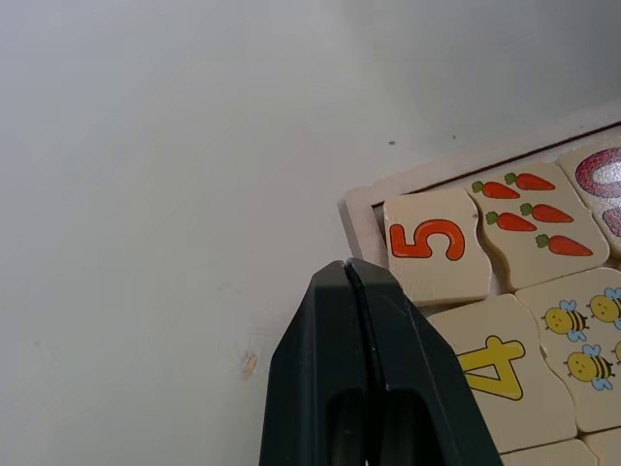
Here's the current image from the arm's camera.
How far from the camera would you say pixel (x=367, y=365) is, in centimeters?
Roughly 6.4 centimeters.
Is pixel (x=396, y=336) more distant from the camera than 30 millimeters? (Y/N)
Y.
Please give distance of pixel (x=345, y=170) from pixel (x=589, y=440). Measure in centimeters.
Roughly 10.2 centimeters.
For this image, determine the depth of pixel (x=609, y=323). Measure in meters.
Roughly 0.097 meters.
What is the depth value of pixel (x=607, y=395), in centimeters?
Roughly 9.1 centimeters.
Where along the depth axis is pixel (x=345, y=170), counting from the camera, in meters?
Roughly 0.139 meters.
